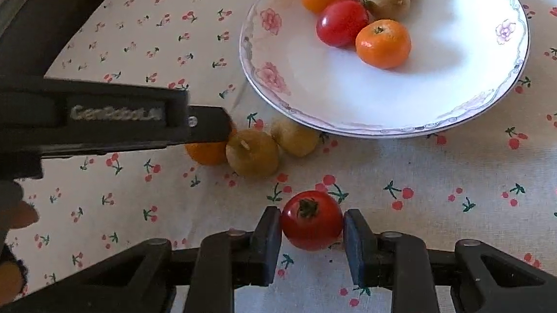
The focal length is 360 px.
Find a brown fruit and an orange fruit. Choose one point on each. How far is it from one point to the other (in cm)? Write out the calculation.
Brown fruit: pixel (251, 151), depth ~ 19.8 cm
Orange fruit: pixel (383, 43), depth ~ 21.1 cm
Difference across the image ~ 9.9 cm
Depth difference = 21.1 - 19.8 = 1.3 cm
Total distance = sqrt(difference across the image**2 + depth difference**2) = sqrt(9.9**2 + 1.3**2) = 10.0 cm
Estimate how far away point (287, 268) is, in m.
0.18
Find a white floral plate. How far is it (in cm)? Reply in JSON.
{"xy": [467, 24], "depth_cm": 22.9}
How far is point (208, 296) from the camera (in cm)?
6.6
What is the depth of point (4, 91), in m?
0.07
